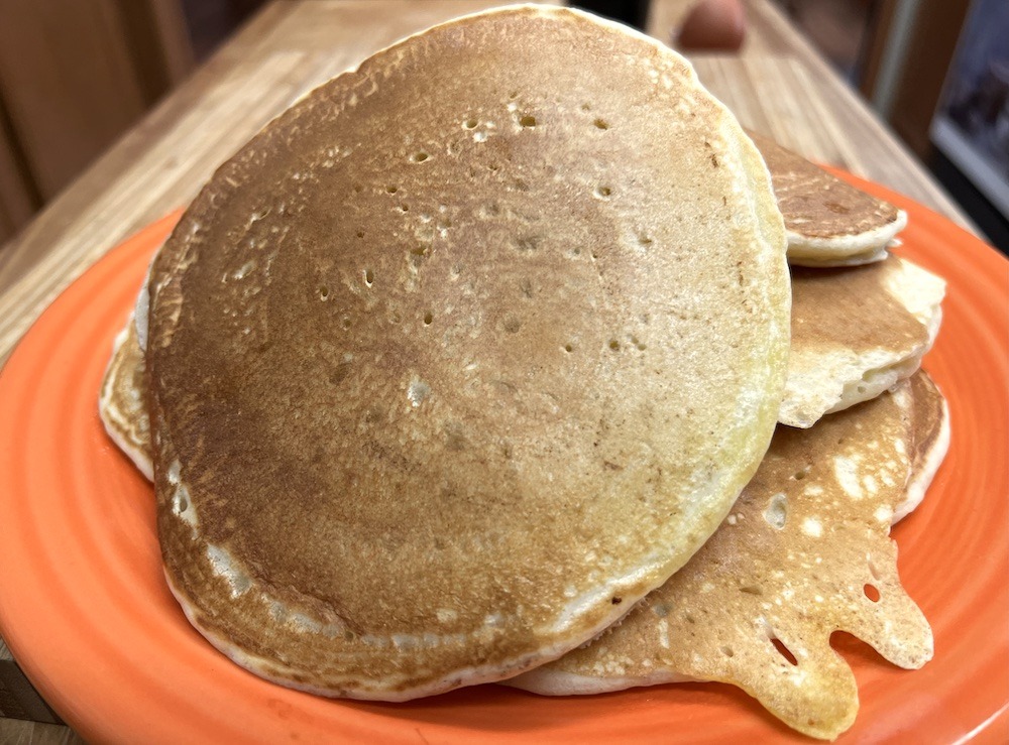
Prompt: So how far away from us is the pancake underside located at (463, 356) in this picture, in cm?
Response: 19.9 cm

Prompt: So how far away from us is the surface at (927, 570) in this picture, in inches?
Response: 8.2 in

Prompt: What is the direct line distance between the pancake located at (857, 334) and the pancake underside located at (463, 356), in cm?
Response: 8.3 cm

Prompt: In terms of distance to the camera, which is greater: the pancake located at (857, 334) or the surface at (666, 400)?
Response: The pancake located at (857, 334)

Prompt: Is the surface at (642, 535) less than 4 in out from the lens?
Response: Nope

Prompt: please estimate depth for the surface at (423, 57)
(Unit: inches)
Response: 8.7 in

